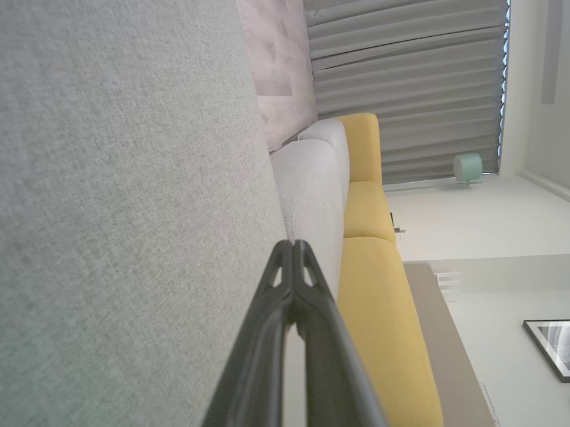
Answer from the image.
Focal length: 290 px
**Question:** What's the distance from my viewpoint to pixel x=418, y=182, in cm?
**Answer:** 341.2

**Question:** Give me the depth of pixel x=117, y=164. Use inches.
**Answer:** 5.8

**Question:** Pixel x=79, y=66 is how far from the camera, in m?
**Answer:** 0.133

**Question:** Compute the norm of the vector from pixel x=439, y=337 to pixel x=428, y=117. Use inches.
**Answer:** 105.3

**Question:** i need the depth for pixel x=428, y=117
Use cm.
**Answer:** 321.4

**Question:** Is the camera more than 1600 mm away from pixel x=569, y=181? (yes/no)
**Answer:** yes

